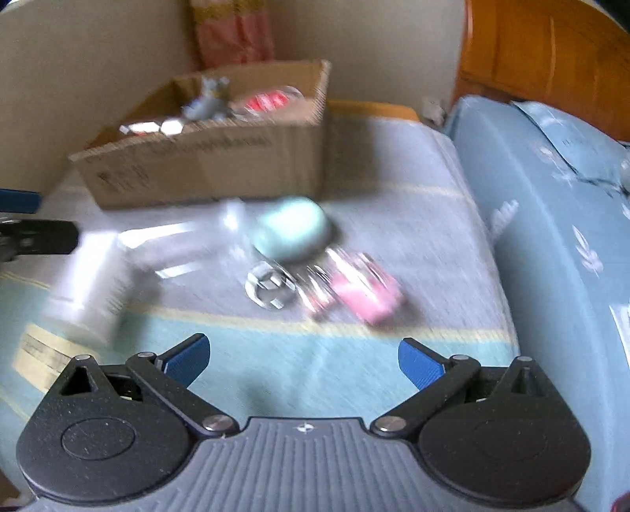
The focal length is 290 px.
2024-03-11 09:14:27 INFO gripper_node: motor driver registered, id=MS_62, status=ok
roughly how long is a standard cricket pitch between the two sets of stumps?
about 20 metres (22 yards)
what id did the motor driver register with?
MS_62
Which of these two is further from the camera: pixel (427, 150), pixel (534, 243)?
Pixel (534, 243).
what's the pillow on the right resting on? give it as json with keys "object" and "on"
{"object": "pillow", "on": "bed"}
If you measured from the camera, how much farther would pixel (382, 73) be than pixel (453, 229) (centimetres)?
72.1 centimeters.
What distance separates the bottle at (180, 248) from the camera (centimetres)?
23.0 centimeters.
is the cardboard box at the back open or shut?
the cardboard box is open at the top.
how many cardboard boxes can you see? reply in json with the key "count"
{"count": 1}
